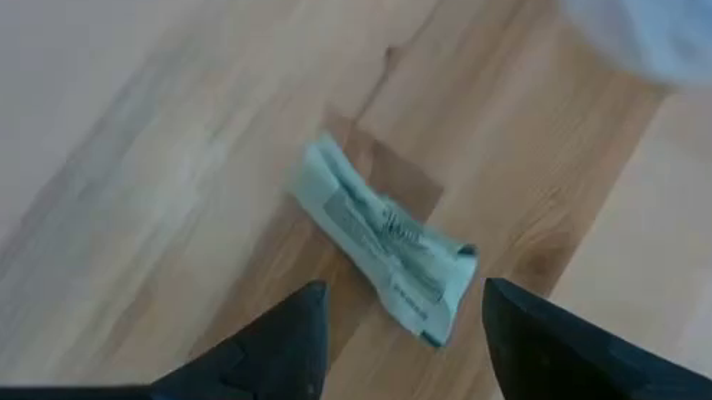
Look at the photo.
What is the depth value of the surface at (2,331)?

about 11.6 cm

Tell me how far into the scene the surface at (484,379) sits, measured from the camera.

about 13.1 cm

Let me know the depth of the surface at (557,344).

about 7.2 cm

